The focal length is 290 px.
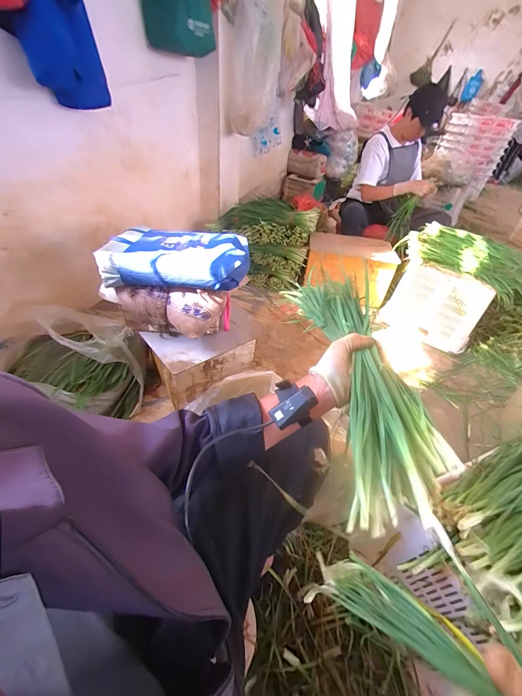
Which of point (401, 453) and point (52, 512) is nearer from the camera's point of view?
point (52, 512)

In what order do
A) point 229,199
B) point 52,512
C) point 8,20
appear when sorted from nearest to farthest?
point 52,512, point 8,20, point 229,199

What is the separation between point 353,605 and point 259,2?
2380 millimetres

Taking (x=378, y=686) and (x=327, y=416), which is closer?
(x=378, y=686)

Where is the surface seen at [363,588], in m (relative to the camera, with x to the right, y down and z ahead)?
(0.128, 0.301, 0.363)

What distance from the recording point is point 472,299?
1.475 m

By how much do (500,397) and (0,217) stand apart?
7.191ft

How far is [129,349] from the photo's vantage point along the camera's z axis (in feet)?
3.666

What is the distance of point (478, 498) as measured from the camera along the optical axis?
1.910 feet

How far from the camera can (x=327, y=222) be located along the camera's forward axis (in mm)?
2358

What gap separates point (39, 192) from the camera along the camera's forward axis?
1023 millimetres

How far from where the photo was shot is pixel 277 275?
185.6 centimetres

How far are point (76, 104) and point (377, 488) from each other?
59.07 inches

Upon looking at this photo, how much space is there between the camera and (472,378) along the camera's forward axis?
1.491 metres

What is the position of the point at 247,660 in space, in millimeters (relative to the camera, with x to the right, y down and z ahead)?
(-23, 543, 505)

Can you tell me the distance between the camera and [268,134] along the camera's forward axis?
2254mm

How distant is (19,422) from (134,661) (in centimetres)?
22.6

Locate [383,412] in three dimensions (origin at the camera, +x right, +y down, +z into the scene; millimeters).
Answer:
(166, 88, 394)

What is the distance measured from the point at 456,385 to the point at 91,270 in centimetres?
188.0

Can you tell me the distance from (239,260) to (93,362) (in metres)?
0.664

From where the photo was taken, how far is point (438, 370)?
1.485 m

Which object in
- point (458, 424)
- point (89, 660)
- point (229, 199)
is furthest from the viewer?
point (229, 199)

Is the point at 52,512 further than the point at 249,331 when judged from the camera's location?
No
